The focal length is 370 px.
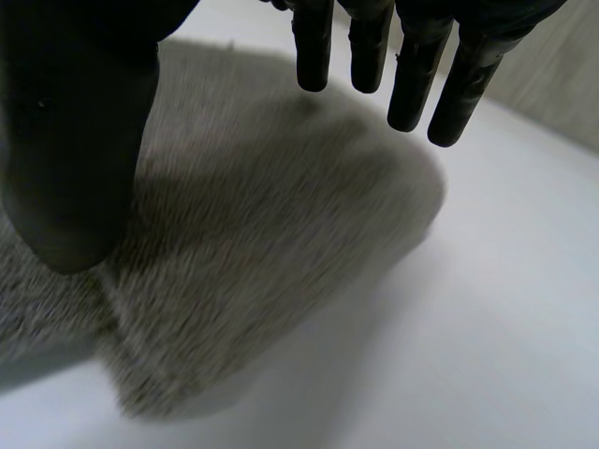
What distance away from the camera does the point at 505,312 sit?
0.20 metres

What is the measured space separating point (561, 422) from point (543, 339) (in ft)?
0.15

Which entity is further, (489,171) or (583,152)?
(583,152)

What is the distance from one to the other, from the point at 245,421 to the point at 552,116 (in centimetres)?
70.6

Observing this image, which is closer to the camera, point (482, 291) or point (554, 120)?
point (482, 291)

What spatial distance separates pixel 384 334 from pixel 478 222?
0.501 feet

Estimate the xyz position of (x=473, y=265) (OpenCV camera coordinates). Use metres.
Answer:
(0.108, 0.027, 0.223)

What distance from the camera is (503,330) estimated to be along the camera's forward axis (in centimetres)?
18.9

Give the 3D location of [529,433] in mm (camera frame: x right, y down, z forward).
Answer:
(97, 88, 151)

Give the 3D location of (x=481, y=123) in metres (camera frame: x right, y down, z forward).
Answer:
(0.259, -0.137, 0.512)

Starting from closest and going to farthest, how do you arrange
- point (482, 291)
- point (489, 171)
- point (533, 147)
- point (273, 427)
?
point (273, 427), point (482, 291), point (489, 171), point (533, 147)

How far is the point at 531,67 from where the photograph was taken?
2.022 feet

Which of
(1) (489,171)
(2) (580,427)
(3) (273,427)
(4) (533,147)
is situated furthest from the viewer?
(4) (533,147)

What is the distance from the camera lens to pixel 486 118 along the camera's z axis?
54.8 centimetres

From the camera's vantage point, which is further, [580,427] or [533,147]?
[533,147]

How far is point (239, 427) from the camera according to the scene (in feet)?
0.40

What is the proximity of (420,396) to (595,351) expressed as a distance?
12.4 cm

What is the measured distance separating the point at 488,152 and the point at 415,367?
33.9cm

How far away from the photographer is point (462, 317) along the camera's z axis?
188 mm

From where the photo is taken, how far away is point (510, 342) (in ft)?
0.61

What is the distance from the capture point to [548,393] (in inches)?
6.67

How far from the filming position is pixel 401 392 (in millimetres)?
148

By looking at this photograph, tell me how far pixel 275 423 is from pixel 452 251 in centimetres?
15.4
